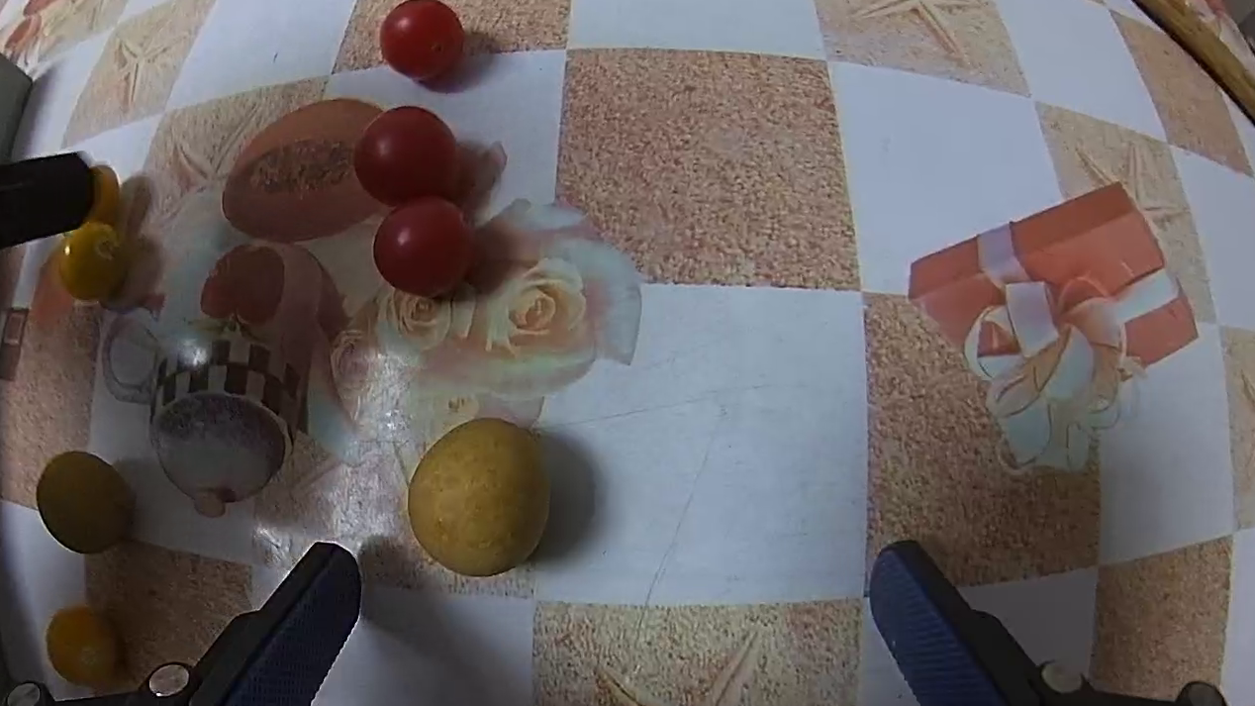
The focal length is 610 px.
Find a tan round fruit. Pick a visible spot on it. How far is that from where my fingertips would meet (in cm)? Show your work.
Where the fingertips would meet: pixel (618, 542), depth ≈ 12.9 cm
Tan round fruit: pixel (480, 496), depth ≈ 9.5 cm
Forward = object depth − fingertip depth = 9.5 − 12.9 = -3.4 cm
Right of the fingertips ≈ -2.2 cm
Down from the fingertips ≈ -1.7 cm
Distance = √(forward² + right² + down²) = √((-3.4)² + (-2.2)² + (-1.7)²) = 4.4 cm
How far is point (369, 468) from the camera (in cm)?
11.9
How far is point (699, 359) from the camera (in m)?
0.121
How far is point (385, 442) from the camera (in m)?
0.120
